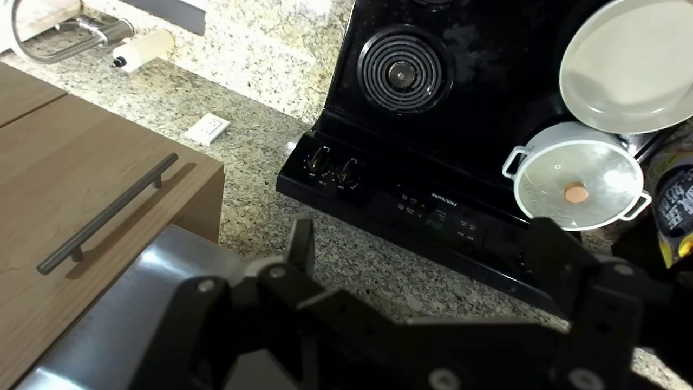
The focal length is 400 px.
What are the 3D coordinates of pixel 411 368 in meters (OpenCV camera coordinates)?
(0.011, 0.031, 0.071)

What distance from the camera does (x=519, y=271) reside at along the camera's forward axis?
910mm

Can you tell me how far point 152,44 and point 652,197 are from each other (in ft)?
4.387

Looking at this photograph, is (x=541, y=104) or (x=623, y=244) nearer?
(x=541, y=104)

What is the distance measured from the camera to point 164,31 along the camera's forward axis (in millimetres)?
1153

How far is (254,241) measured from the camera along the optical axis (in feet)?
2.808

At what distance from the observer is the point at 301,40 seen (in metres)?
1.050

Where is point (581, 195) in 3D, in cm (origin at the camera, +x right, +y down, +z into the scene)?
(50.7, -0.1, 86.8)

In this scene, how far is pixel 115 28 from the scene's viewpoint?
1156 mm

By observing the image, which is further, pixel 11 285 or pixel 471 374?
pixel 11 285

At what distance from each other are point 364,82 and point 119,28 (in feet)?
2.475

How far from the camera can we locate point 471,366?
8.1 centimetres

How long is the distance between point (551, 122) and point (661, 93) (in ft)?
0.681

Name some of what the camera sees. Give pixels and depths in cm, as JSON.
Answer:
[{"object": "black stove", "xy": [486, 108], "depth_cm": 96.5}, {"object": "pale pan", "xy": [628, 65], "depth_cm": 80.6}, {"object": "lidded white pot", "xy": [595, 178], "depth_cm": 86.9}]

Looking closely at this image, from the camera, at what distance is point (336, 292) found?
0.098 metres

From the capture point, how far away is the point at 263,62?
1.122 meters

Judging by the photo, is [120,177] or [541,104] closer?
[120,177]

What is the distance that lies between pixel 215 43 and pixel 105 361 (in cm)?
100.9
